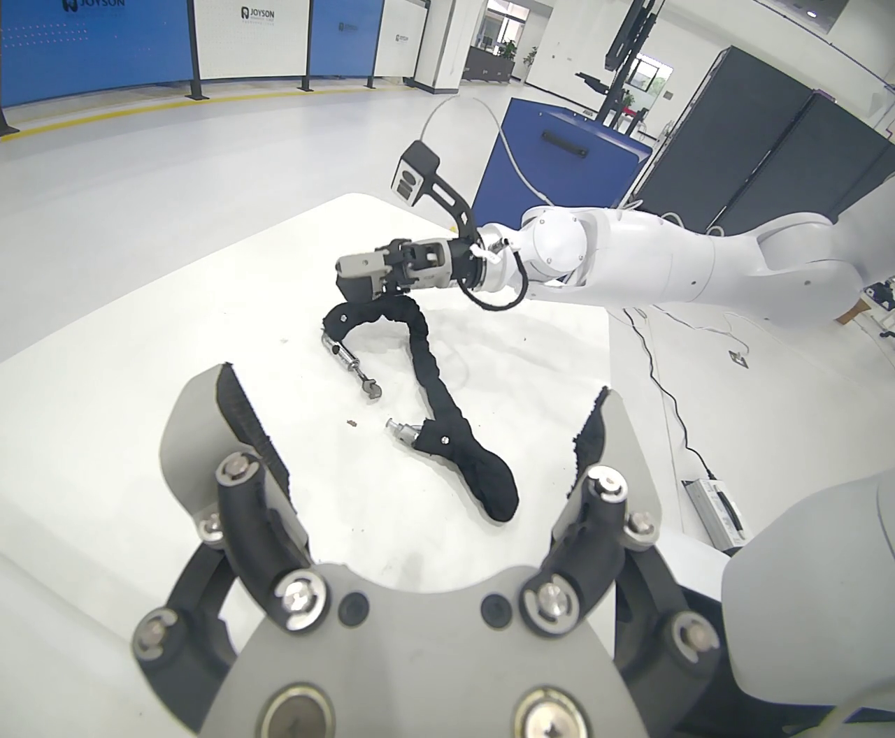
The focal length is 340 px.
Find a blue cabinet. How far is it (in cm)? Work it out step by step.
Pixel: (560, 159)
Edge pixels: (491, 155), (619, 201)
Span in the image = sqrt((619 - 491)^2 + (201 - 155)^2) = 136 px
Actual span ≈ 41.2 cm
Distance from the camera = focal length * actual span / span in the image = 340 * 41.2 / 136 = 103.0 cm
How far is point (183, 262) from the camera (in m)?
1.30
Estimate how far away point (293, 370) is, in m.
0.36
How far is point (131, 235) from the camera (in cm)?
132.7
